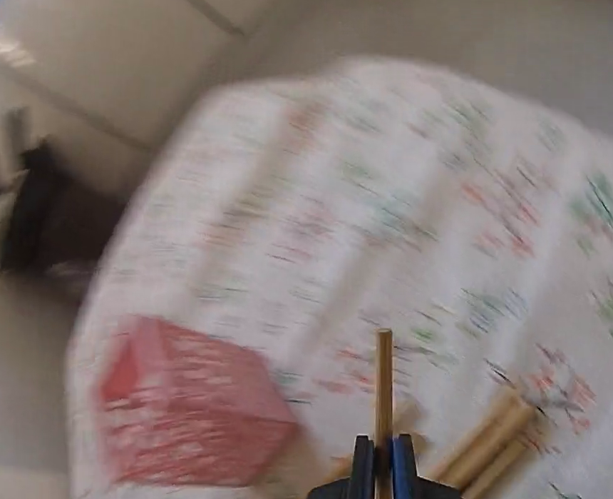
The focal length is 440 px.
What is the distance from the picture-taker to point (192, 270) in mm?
406

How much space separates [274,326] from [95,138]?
1048mm

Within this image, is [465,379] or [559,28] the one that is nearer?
[465,379]

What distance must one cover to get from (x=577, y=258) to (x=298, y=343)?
18.3 centimetres

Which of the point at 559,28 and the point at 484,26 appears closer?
the point at 559,28

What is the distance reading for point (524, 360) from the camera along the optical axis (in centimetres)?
18.7

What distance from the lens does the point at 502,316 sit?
204mm

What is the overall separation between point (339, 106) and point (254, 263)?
0.501ft

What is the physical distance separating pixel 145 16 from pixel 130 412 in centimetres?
108.4

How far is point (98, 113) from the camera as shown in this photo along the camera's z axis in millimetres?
1070

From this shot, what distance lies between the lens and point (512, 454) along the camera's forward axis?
0.17 metres

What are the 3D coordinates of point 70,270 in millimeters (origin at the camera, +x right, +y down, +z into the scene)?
(-574, 22, 960)

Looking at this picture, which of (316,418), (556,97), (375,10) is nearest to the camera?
(316,418)

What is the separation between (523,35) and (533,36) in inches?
0.76

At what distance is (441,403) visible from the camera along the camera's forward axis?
0.679 feet

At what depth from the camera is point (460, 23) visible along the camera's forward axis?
28.70 inches

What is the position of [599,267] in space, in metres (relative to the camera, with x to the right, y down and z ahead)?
(0.140, 0.003, 0.179)

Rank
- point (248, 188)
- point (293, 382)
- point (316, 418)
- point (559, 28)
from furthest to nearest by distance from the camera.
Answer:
1. point (559, 28)
2. point (248, 188)
3. point (293, 382)
4. point (316, 418)

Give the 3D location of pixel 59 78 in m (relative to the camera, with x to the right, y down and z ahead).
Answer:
(-0.654, -0.475, 0.959)

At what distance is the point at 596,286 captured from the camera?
177 millimetres

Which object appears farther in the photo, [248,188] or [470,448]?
[248,188]

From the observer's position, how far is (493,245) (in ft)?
0.73

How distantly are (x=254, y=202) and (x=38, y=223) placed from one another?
29.13 inches
